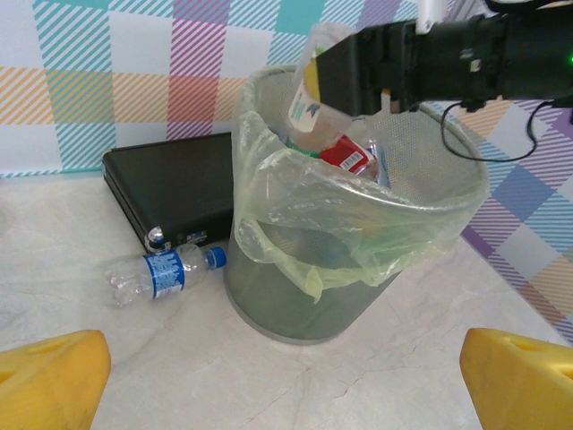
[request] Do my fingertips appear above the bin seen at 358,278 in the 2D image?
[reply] No.
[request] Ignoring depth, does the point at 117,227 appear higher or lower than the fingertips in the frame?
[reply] The point at 117,227 is higher in the frame.
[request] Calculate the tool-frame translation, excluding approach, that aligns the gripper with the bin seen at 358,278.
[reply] Move 7.1 centimetres to the right and 12.3 centimetres down.
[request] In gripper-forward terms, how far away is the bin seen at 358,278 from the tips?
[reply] Close to 20.0 centimetres.
